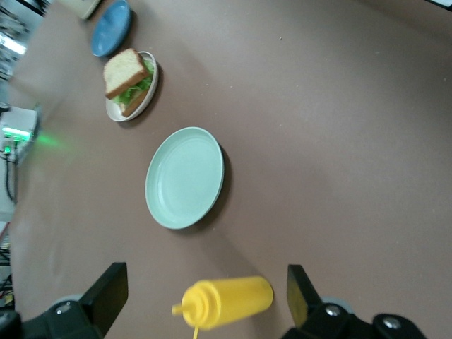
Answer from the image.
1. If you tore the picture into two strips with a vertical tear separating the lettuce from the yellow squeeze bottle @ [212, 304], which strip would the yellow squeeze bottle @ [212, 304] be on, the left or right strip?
Right.
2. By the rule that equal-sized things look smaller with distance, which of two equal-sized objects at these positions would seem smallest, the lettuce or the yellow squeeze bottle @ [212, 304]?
The lettuce.
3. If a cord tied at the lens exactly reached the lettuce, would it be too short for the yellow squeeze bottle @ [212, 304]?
No.
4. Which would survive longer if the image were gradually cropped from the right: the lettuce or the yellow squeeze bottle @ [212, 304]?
The lettuce.
